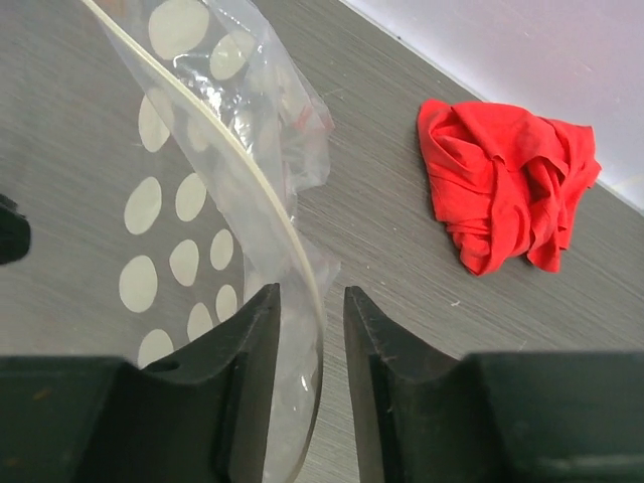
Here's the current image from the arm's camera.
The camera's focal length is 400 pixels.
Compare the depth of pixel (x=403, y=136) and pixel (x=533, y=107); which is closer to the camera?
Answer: Pixel (x=403, y=136).
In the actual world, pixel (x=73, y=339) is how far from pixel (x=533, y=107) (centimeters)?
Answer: About 62.7 cm.
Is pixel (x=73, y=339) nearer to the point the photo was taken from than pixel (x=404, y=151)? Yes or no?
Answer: Yes.
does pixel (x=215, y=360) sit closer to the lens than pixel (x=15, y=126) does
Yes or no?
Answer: Yes.
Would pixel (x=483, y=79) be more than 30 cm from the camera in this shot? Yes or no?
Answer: Yes.
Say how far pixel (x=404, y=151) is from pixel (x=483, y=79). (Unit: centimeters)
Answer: About 20.8 cm.
